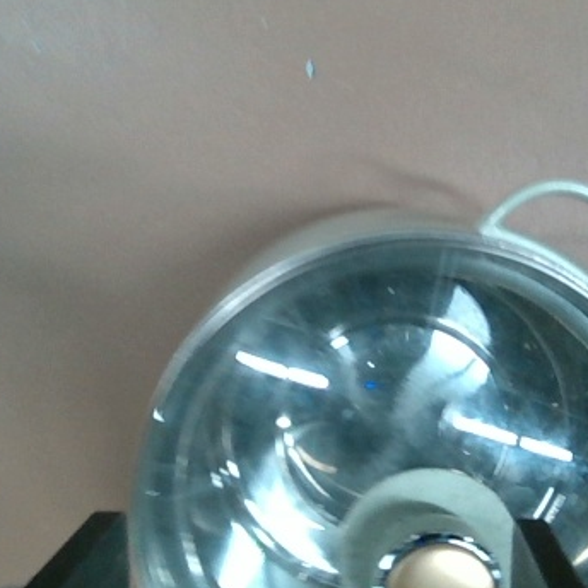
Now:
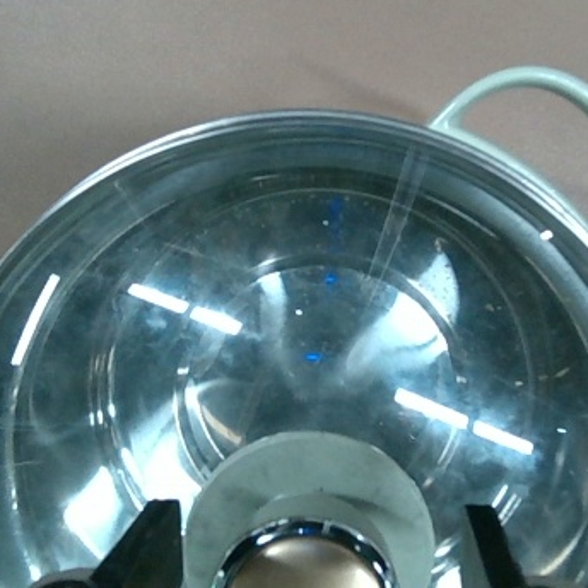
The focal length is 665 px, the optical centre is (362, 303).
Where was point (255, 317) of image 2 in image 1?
[336, 370]
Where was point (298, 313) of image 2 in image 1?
[369, 365]
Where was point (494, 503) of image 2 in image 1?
[544, 504]
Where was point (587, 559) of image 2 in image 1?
out of view
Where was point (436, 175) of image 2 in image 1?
[491, 269]
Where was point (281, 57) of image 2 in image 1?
[337, 154]
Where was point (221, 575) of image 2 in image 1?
[380, 575]
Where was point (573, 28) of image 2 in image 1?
[574, 108]
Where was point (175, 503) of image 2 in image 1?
[347, 529]
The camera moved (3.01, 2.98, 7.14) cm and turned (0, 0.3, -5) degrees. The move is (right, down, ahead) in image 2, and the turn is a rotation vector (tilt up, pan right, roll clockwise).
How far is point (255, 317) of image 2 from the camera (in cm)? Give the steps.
Same point in image 1: (336, 370)
Lens distortion: small
Corrected for the turn = (336, 370) rotated by (0, -0.3, 5) degrees = (327, 367)
Parallax in x = 327 - 255 = 72 px
Pixels from centre = 327 - 362 = -35 px
Depth = (focal length * move right - pixels from centre * move ahead) / parallax = (665 * 3.01 - (-35) * 7.14) / 72 = (2001.65 - (-249.9)) / 72 = 2251.55 / 72 = 31.3 cm
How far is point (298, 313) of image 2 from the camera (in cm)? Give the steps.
Same point in image 1: (369, 365)
Lens distortion: small
Corrected for the turn = (369, 365) rotated by (0, -0.3, 5) degrees = (360, 365)
Parallax in x = 360 - 298 = 62 px
Pixels from centre = 360 - 362 = -2 px
Depth = (focal length * move right - pixels from centre * move ahead) / parallax = (665 * 3.01 - (-2) * 7.14) / 62 = (2001.65 - (-14.28)) / 62 = 2015.93 / 62 = 32.5 cm
